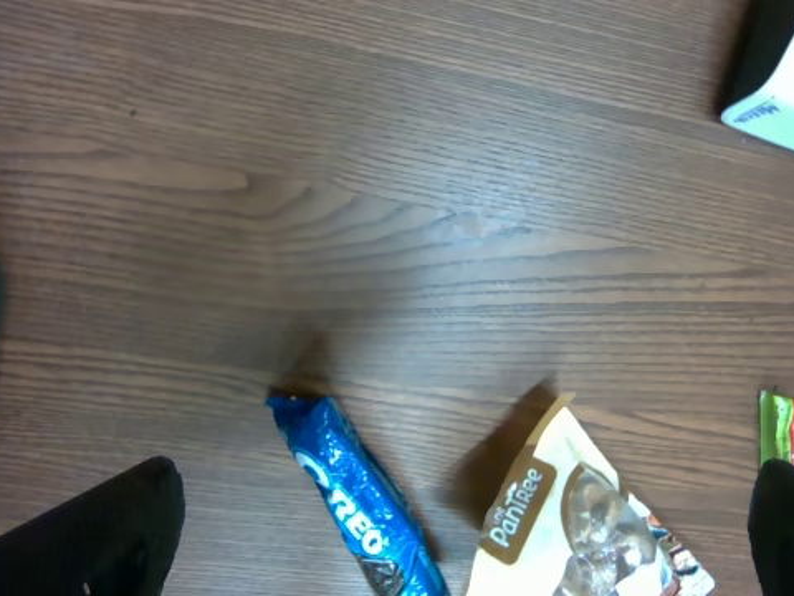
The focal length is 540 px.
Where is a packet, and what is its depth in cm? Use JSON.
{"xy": [381, 530], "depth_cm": 33.8}
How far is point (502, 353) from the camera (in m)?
0.378
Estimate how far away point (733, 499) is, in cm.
42.4
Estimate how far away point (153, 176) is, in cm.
32.7
